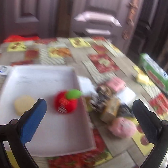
Question: The red plush apple at (66, 102): how wide in centimeters? No need to be exact. Just the number.
Answer: 6

Question: How far into the scene is the blurry pink plush at (122, 126), counting from the camera in centimeters? No need to be exact. Just the number.
Answer: 24

Question: The white tray at (63, 137) is how far from the camera in centimeters? No need to be exact. Just the number.
Answer: 23

